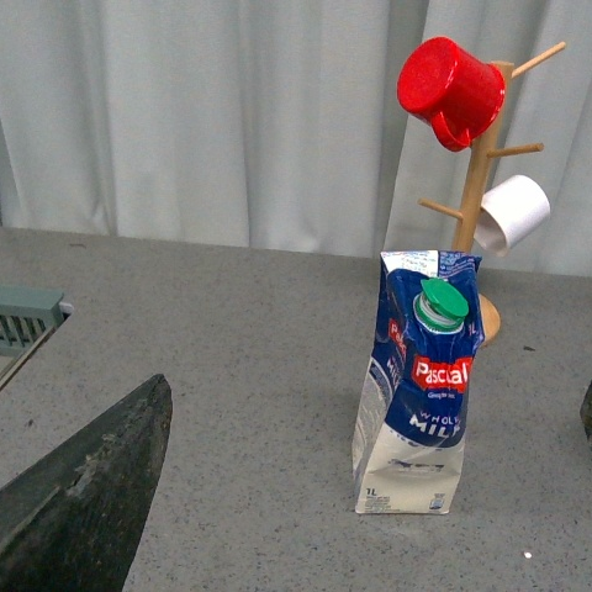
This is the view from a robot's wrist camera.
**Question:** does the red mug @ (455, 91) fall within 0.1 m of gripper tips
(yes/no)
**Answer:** No.

